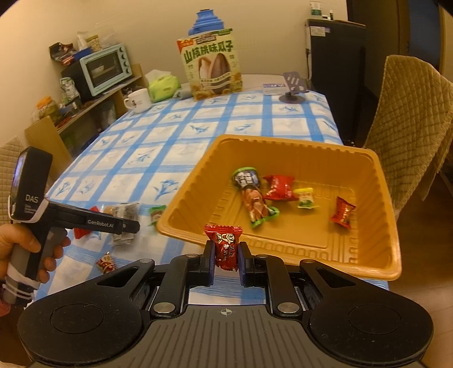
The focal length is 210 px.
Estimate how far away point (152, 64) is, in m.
1.318
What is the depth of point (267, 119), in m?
0.534
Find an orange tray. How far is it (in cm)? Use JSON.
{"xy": [376, 181], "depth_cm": 24.0}
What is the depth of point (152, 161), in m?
0.468
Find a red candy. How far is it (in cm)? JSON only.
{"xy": [225, 246], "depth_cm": 13.2}
